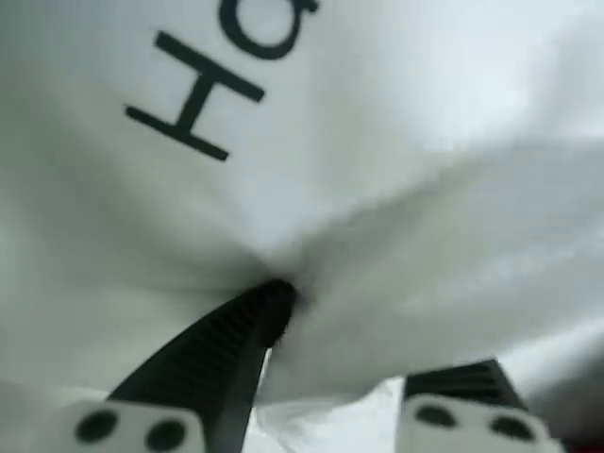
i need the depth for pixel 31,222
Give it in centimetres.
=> Roughly 10.5 cm
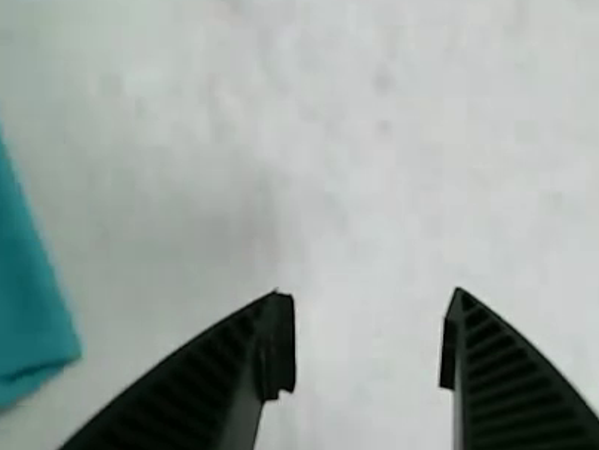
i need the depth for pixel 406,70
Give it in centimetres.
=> Roughly 17.7 cm
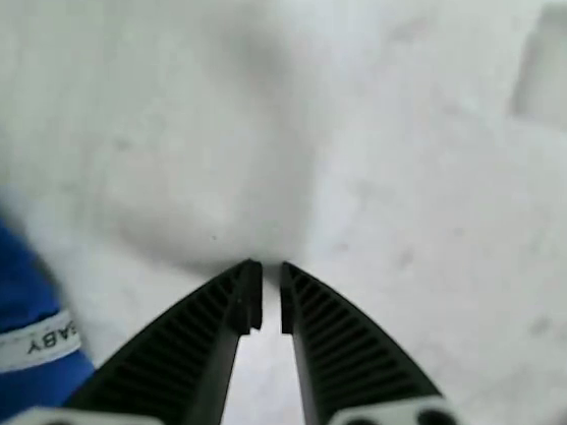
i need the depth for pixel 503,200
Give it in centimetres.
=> Roughly 15.0 cm
